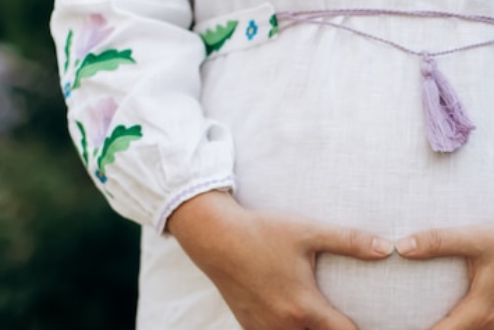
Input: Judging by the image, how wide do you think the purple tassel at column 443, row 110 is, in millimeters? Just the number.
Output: 28
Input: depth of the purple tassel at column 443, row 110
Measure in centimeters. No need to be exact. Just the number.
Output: 120
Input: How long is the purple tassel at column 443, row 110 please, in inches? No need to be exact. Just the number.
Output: 3
